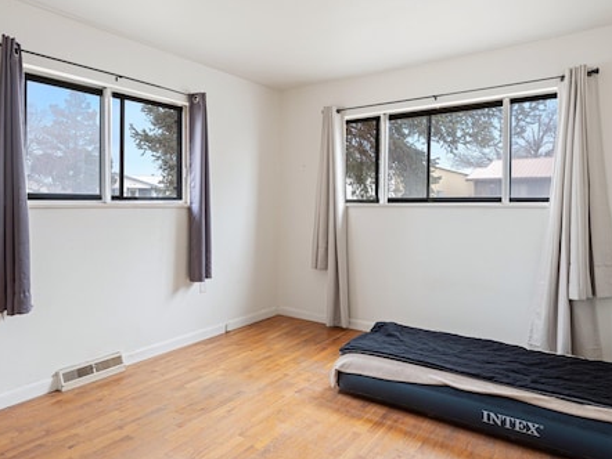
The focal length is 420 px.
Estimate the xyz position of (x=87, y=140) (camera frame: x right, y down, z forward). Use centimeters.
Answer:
(-168, -69, 309)

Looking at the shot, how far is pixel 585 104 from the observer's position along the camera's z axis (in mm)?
3284

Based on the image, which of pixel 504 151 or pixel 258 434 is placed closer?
pixel 258 434

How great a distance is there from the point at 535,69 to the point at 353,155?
5.85ft

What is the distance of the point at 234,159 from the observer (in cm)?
436

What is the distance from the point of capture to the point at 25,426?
2.43 meters

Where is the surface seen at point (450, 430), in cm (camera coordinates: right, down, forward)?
(85, 119, 266)

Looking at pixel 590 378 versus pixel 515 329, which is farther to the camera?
pixel 515 329

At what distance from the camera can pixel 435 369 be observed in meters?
2.81

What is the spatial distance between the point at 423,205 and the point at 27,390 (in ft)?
11.6

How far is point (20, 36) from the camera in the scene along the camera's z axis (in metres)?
2.57

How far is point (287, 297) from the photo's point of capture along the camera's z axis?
16.6 ft

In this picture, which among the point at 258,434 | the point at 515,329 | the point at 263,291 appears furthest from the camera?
the point at 263,291

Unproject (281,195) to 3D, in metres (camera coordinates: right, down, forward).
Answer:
(-0.30, -0.41, 5.01)

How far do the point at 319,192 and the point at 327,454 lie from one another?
8.92 ft

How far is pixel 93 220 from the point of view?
3.09 metres

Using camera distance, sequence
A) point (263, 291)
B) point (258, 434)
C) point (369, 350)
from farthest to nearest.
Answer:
point (263, 291)
point (369, 350)
point (258, 434)

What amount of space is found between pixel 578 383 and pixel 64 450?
9.57ft

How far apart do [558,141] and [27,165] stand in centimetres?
388

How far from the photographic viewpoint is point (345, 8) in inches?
110

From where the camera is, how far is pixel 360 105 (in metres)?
4.39

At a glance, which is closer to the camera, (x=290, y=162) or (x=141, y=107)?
(x=141, y=107)

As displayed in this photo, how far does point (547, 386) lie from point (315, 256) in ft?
8.07
